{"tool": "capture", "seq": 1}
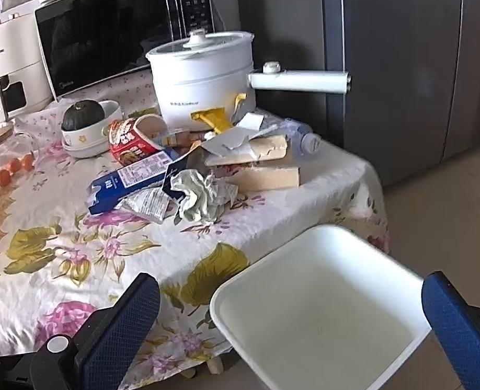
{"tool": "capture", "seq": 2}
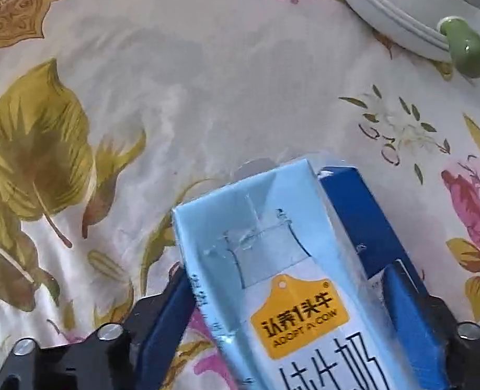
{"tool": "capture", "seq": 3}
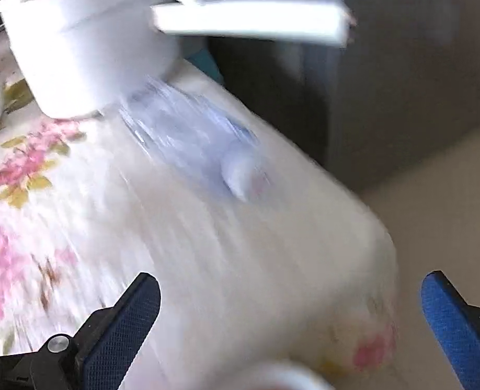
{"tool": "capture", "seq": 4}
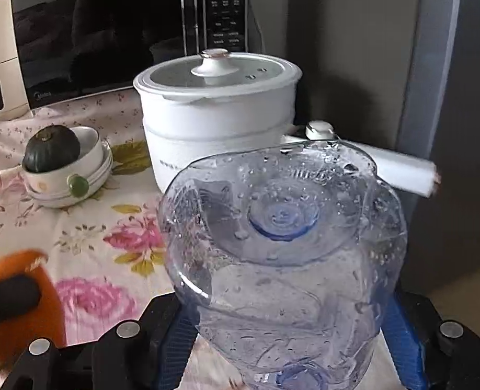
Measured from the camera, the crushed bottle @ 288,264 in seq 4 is 8.2 cm away.
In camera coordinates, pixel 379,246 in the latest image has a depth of 8.1 cm.
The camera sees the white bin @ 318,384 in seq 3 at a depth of 18.9 cm.
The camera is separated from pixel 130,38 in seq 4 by 50.3 cm.
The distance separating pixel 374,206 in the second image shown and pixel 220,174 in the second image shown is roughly 7.7 cm.
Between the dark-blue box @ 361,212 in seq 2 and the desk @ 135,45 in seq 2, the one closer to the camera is the dark-blue box.
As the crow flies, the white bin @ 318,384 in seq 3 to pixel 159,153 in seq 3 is 23.3 cm.
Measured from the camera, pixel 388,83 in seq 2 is 20.4 cm away.
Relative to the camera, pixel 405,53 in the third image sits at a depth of 35.9 cm.
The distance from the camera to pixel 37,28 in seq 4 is 44.2 cm.
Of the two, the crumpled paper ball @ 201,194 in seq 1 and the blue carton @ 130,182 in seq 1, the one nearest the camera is the crumpled paper ball.
